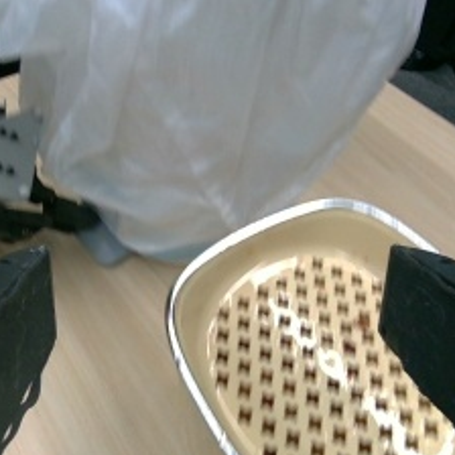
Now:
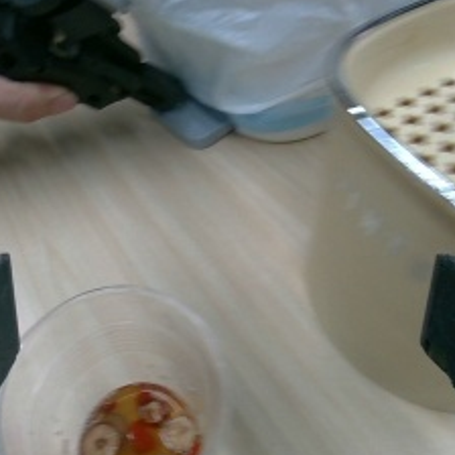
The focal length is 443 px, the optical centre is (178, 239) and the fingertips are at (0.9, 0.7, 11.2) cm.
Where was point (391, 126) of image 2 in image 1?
[229, 328]
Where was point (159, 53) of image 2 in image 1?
[70, 191]
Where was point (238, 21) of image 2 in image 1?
[126, 196]
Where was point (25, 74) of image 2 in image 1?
out of view
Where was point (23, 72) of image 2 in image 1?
out of view
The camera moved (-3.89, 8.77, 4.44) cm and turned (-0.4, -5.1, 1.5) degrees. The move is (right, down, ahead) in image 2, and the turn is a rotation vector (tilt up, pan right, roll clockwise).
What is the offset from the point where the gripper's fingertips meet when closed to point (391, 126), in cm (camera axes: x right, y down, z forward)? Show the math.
Match in image 1: (229, 328)
Lens distortion: small
Corrected for the turn = (229, 328) rotated by (0.4, 5.1, -1.5) degrees = (272, 324)
Parallax in y = 324 - 126 = 198 px
Pixels from centre = 324 - 239 = 85 px
Depth = (focal length * move down - pixels from centre * move ahead) / parallax = (443 * 8.77 - 85 * 4.44) / 198 = (3885.11 - 377.4) / 198 = 3507.71 / 198 = 17.7 cm
Right of the camera = (x - centre x) * depth / focal length = (391 - 178) * 17.7 / 443 = 8.5 cm
Down from the camera = (y - centre y) * depth / focal length = (126 - 239) * 17.7 / 443 = -4.5 cm
Offset = (right, down, depth) - fingertips = (8.5, -4.5, 17.7) - (0.9, 0.7, 11.2) = (7.6, -5.2, 6.5) cm
Would closing now pinch that exact spot? no
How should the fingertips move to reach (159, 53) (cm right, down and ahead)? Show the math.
Match in image 1: (70, 191)
Lens distortion: small
Corrected for the turn = (70, 191) rotated by (0.4, 5.1, -1.5) degrees = (110, 191)
Parallax in y = 191 - 53 = 138 px
Pixels from centre = 191 - 239 = -48 px
Depth = (focal length * move down - pixels from centre * move ahead) / parallax = (443 * 8.77 - (-48) * 4.44) / 138 = (3885.11 - (-213.12)) / 138 = 4098.23 / 138 = 29.7 cm
Right of the camera = (x - centre x) * depth / focal length = (159 - 178) * 29.7 / 443 = -1.3 cm
Down from the camera = (y - centre y) * depth / focal length = (53 - 239) * 29.7 / 443 = -12.5 cm
Offset = (right, down, depth) - fingertips = (-1.3, -12.5, 29.7) - (0.9, 0.7, 11.2) = (-2.2, -13.2, 18.5) cm
Would closing now pinch that exact spot? no
